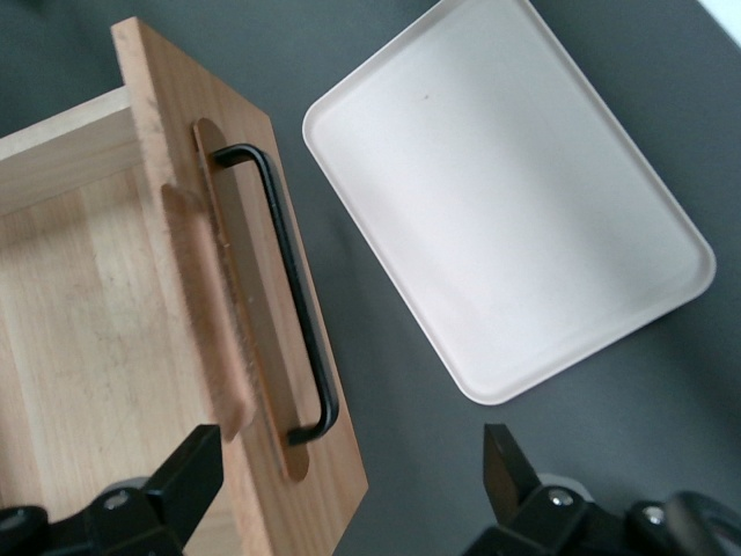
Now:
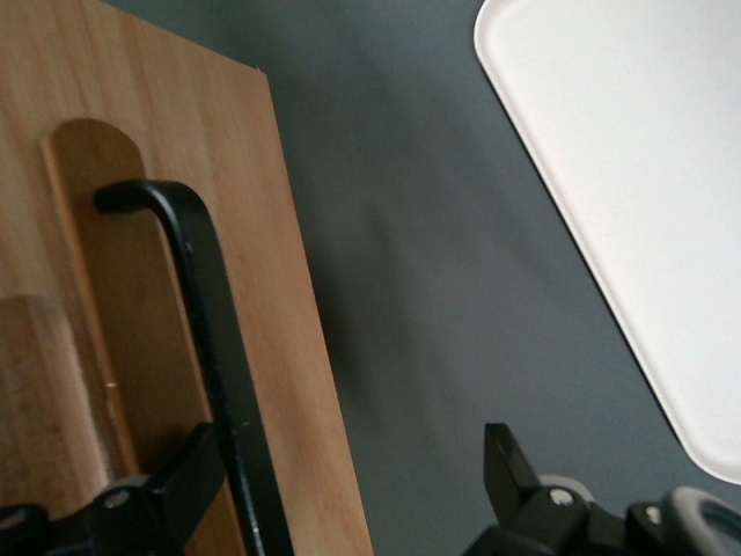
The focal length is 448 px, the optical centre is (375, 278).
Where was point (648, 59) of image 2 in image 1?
[400, 145]
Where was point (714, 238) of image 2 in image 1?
[451, 248]
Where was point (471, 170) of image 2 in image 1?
[306, 218]
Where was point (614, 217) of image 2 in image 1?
[394, 240]
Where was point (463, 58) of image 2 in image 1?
[295, 147]
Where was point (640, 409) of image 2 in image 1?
[430, 368]
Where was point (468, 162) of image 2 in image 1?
[304, 213]
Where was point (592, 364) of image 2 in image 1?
[396, 341]
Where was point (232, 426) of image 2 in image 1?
moved
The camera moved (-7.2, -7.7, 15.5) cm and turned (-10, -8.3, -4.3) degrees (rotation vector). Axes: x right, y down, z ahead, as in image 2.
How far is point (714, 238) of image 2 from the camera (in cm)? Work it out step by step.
Match in image 1: (451, 248)
Lens distortion: small
Without the rotation = (451, 248) rotated by (10, 8.3, 4.3) degrees = (528, 174)
Shift in x = 528 − 714 = -186 px
Pixels from centre = 528 − 375 = 153 px
Depth = (focal length × move right − pixels from centre × move ahead) ÷ shift = (448 × (-7.2) − 153 × 15.5) ÷ (-186) = (-3225.6 − 2371.5) ÷ (-186) = -5597.1 ÷ (-186) = 30.1 cm
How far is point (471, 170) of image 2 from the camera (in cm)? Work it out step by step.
Match in image 1: (306, 218)
Lens distortion: small
Without the rotation = (306, 218) rotated by (10, 8.3, 4.3) degrees = (378, 134)
Shift in x = 378 − 471 = -93 px
Pixels from centre = 378 − 375 = 3 px
Depth = (focal length × move right − pixels from centre × move ahead) ÷ shift = (448 × (-7.2) − 3 × 15.5) ÷ (-93) = (-3225.6 − 46.5) ÷ (-93) = -3272.1 ÷ (-93) = 35.2 cm
